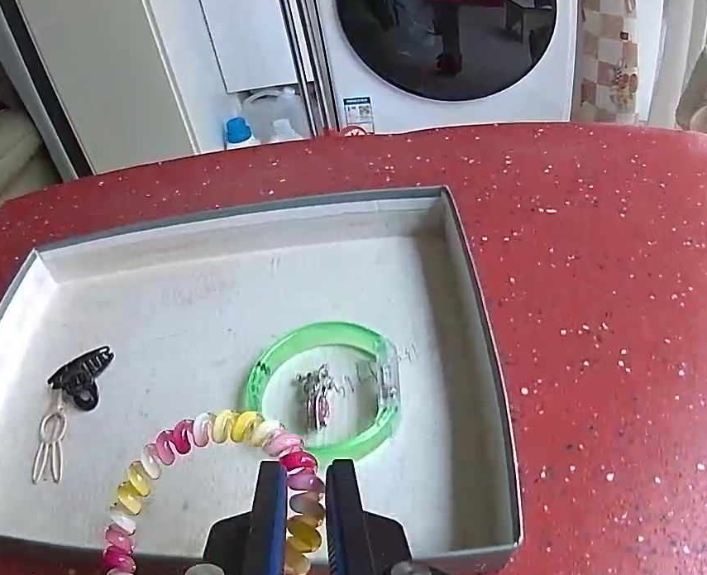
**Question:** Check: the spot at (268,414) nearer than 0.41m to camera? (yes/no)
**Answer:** Yes.

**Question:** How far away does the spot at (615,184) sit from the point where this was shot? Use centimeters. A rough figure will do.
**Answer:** 35cm.

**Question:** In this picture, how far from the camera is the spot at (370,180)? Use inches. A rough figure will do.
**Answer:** 15in.

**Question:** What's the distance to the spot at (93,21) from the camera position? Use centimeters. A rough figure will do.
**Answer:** 77cm.

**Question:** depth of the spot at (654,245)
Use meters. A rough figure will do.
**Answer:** 0.30m.

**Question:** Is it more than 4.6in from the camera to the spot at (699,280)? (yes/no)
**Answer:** Yes.

